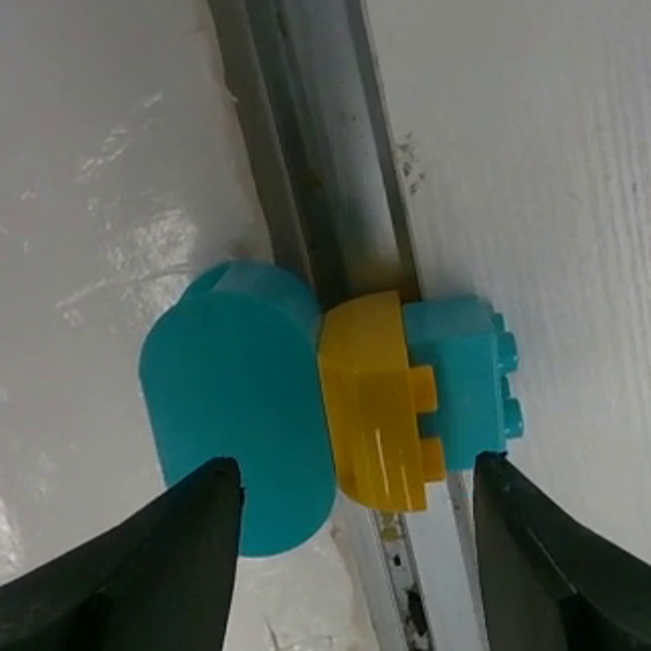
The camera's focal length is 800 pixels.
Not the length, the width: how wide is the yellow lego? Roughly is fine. 1 inch
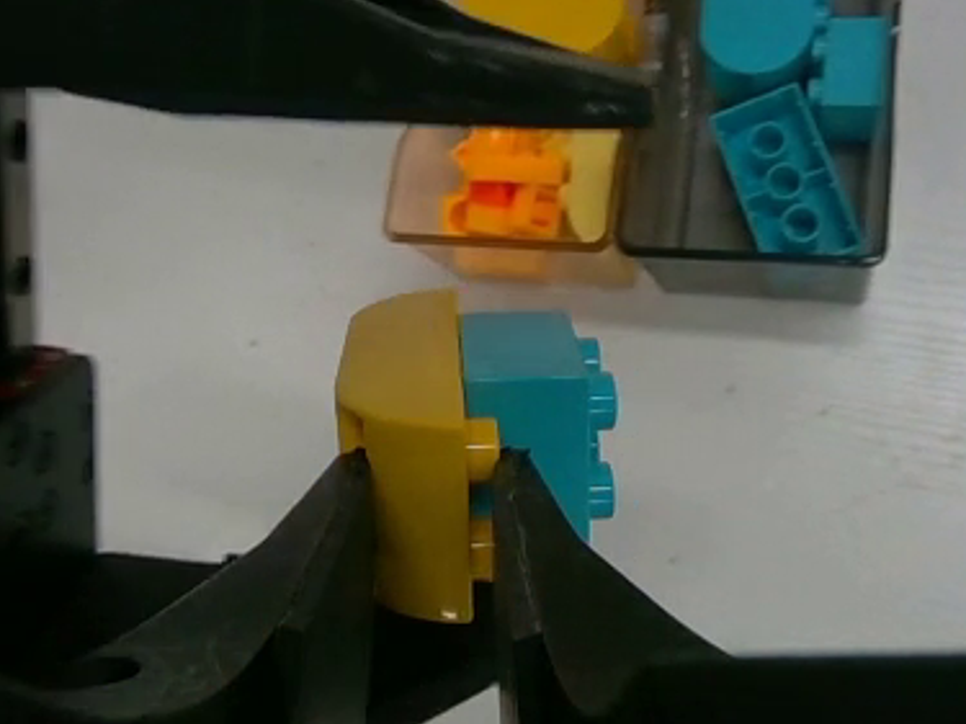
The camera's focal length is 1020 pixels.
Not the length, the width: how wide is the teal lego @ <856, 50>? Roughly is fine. 1 inch
